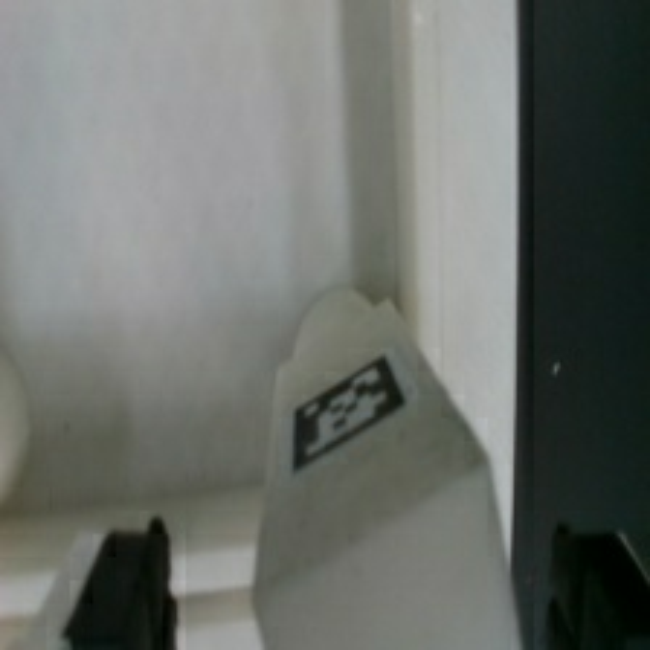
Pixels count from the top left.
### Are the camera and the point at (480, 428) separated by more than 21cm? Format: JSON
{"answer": false}

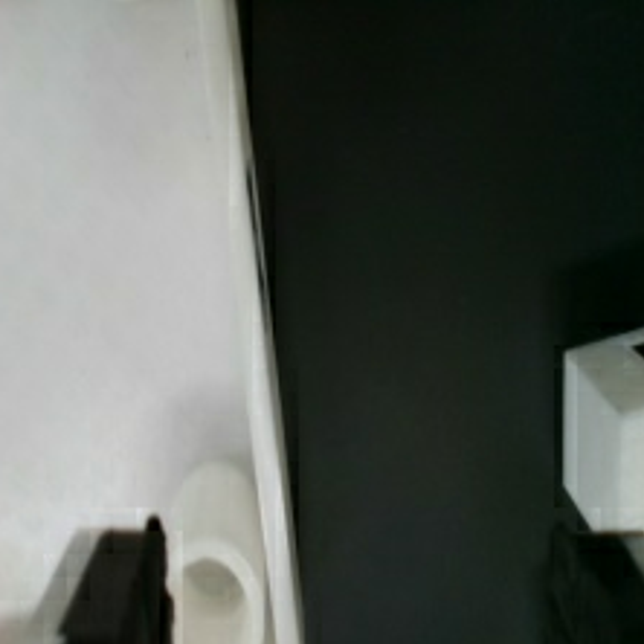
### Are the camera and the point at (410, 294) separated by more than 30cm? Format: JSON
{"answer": false}

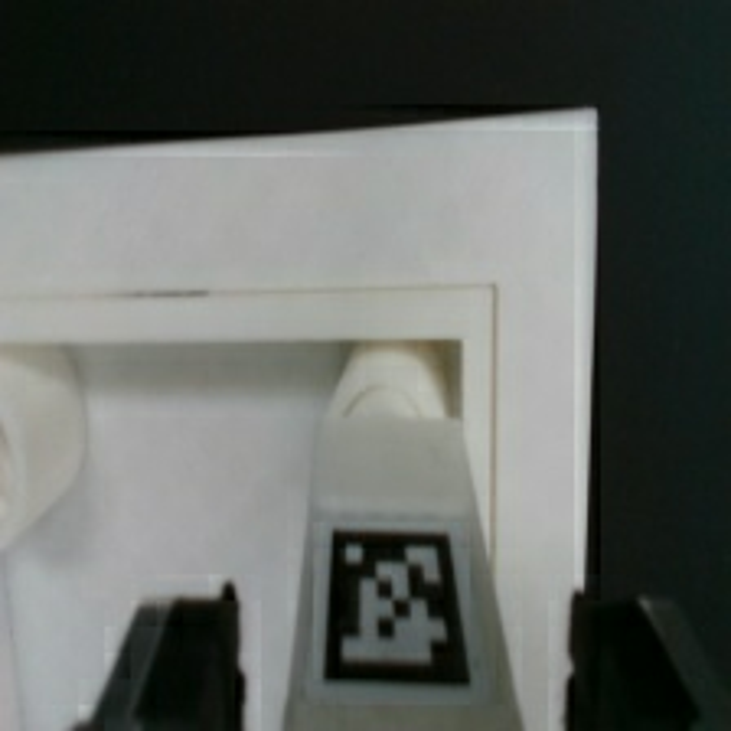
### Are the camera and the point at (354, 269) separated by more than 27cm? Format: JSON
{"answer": false}

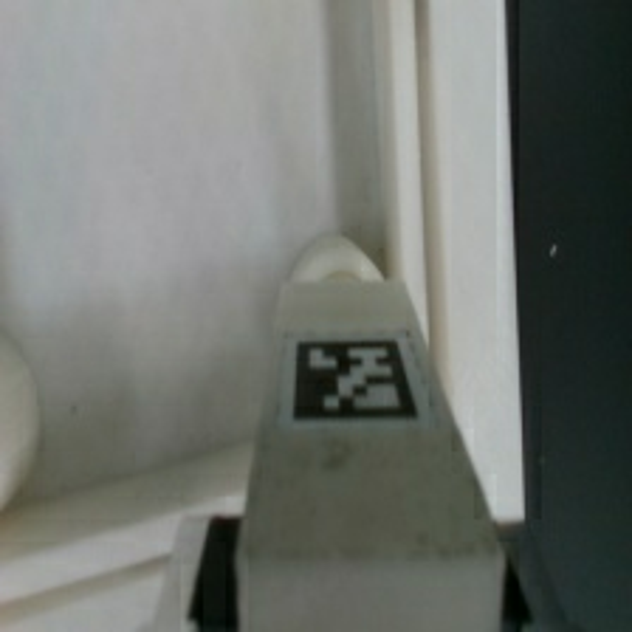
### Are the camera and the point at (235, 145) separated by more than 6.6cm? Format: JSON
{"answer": true}

